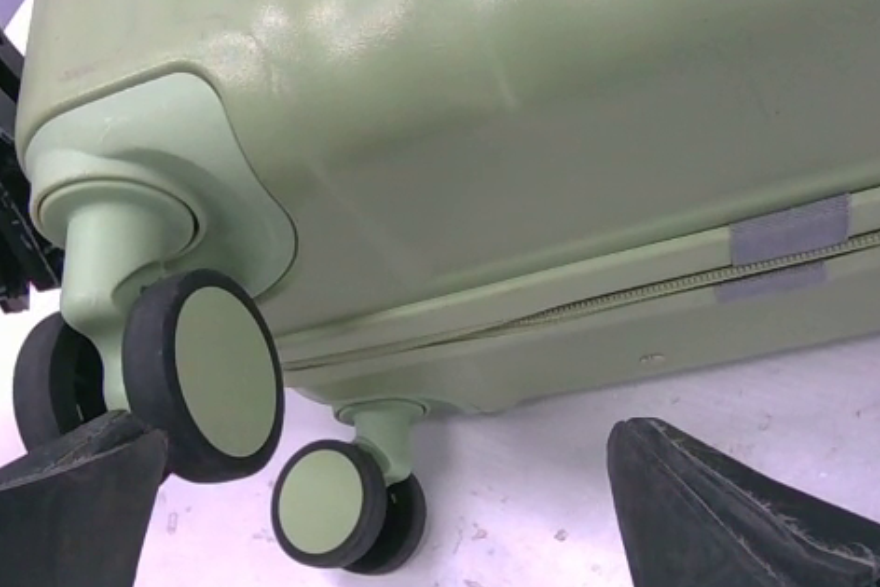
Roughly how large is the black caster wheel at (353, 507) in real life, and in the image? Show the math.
Actual size ≈ 6.8 cm
Endpoints: (272, 495), (423, 519)
Size in the image = √((423 − 272)² + (519 − 495)²) = 153 px
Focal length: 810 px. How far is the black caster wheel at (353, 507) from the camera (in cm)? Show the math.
Depth = focal length × actual size / size in the image = 810 × 6.8 / 153 = 36.0 cm
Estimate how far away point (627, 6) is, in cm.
15.9
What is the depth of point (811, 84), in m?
0.17
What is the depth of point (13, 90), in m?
0.30
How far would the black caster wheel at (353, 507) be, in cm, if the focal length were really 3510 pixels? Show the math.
Depth = focal length × actual size / size in the image = 3510 × 6.8 / 153 = 156.0 cm
